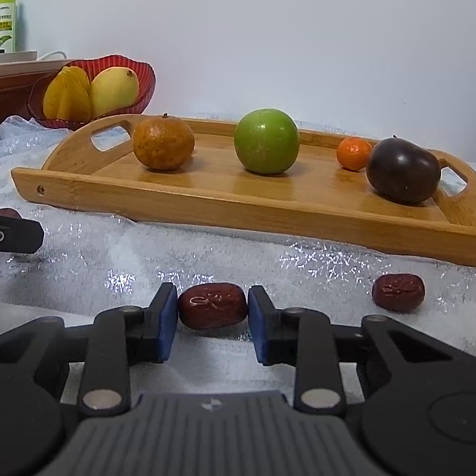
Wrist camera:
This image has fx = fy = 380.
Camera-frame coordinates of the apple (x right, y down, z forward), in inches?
(1.7, -2.1, 12.0)

